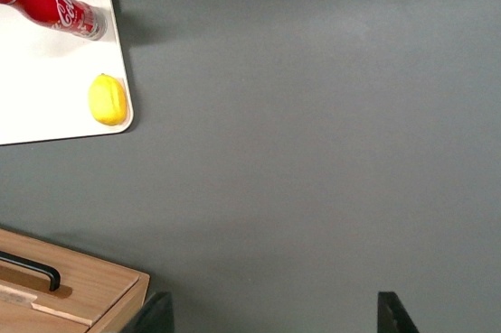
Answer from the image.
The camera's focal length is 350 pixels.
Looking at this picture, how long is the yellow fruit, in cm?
8.0
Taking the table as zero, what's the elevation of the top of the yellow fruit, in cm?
3.5
